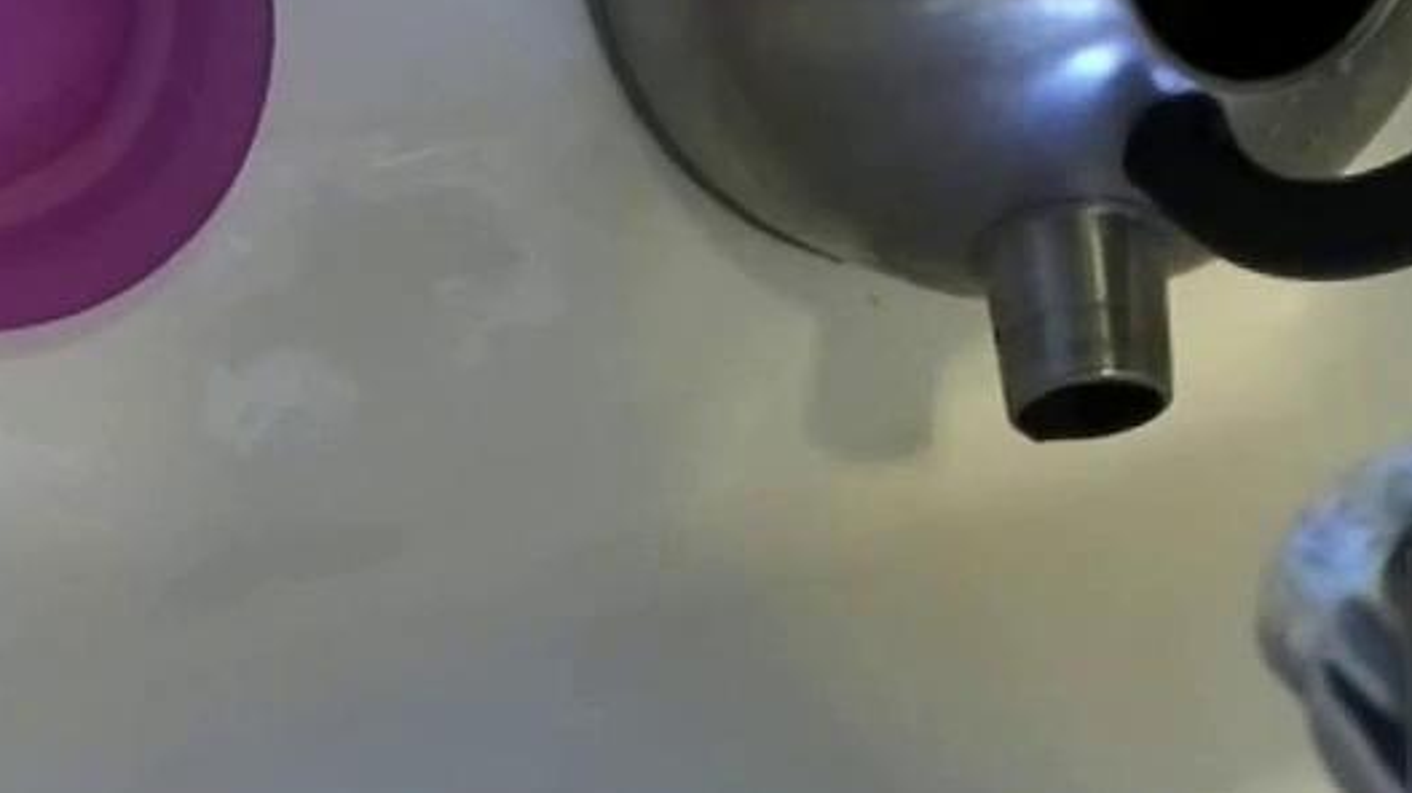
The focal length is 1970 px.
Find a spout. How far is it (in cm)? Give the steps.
Position in the image: (1070, 261)
Edge pixels: (1061, 206), (1102, 435)
Apparent size = √((1102 − 1061)² + (435 − 206)²) = 233 px
Actual size ≈ 4.7 cm
Depth = focal length × actual size / apparent size = 1970 × 4.7 / 233 = 39.7 cm
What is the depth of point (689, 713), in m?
0.516
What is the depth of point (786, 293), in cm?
49.8
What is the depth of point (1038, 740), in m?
0.487
